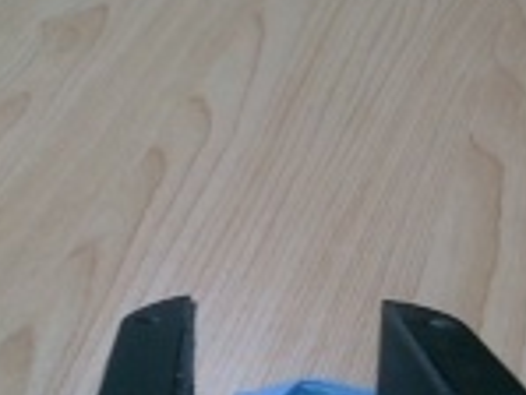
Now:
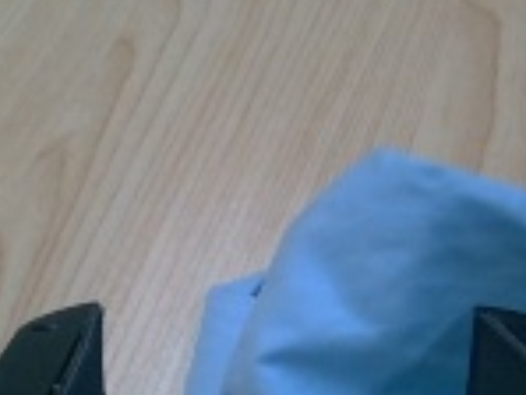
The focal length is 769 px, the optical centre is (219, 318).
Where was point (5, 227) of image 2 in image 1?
[36, 319]
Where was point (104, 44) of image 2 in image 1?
[137, 152]
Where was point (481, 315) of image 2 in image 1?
moved
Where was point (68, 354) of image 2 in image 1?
on the gripper
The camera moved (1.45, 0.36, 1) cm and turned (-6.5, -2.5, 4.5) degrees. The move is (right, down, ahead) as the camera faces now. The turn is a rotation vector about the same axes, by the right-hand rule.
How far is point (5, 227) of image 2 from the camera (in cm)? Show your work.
Match in image 1: (36, 319)
Lens distortion: small
Without the rotation = (36, 319) rotated by (6.5, 2.5, -4.5) degrees = (67, 245)
Disparity in x = 67 - 5 = 62 px
Pixels from centre = 67 - 219 = -152 px
Depth = (focal length · move right - pixels from centre · move ahead) / disparity = (769 · 1.45 - (-152) · 1) / 62 = (1115.05 - (-152)) / 62 = 1267.05 / 62 = 20.4 cm
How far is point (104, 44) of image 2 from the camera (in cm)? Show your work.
Match in image 1: (137, 152)
Lens distortion: small
Without the rotation = (137, 152) rotated by (6.5, 2.5, -4.5) degrees = (152, 65)
Disparity in x = 152 - 104 = 48 px
Pixels from centre = 152 - 219 = -67 px
Depth = (focal length · move right - pixels from centre · move ahead) / disparity = (769 · 1.45 - (-67) · 1) / 48 = (1115.05 - (-67)) / 48 = 1182.05 / 48 = 24.6 cm
